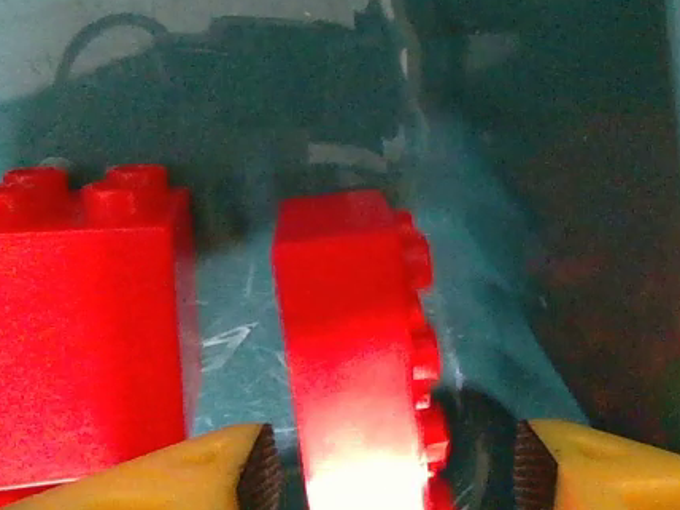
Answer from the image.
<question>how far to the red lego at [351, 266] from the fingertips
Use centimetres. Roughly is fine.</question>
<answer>3</answer>
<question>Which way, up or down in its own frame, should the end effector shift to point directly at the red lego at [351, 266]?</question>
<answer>up</answer>
